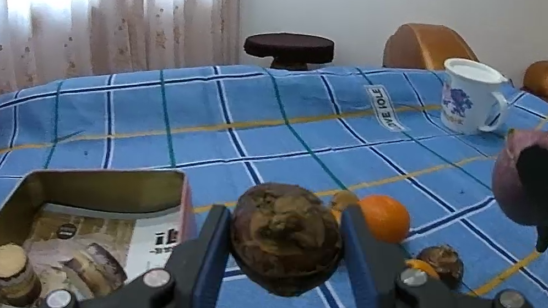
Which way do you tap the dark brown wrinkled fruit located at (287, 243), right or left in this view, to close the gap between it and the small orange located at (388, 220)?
right
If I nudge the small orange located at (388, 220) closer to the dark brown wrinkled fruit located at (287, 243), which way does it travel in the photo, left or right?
left
